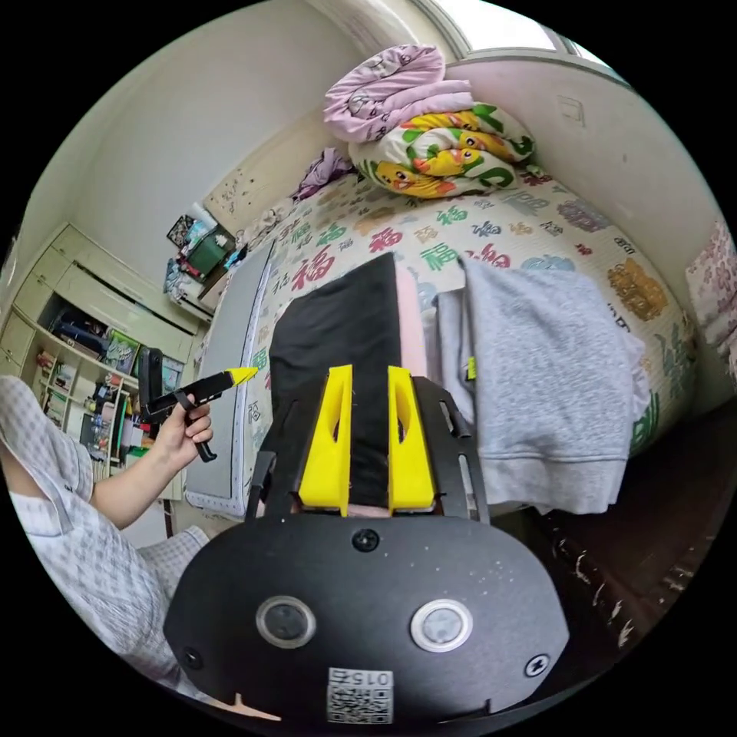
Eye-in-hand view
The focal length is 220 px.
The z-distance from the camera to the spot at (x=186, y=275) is 71 inches.
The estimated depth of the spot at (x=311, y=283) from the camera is 30 inches.
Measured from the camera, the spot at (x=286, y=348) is 14 inches away.
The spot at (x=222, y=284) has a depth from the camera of 71 inches.
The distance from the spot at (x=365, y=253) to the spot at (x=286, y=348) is 21 inches.
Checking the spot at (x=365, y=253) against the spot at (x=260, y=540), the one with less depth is the spot at (x=260, y=540).
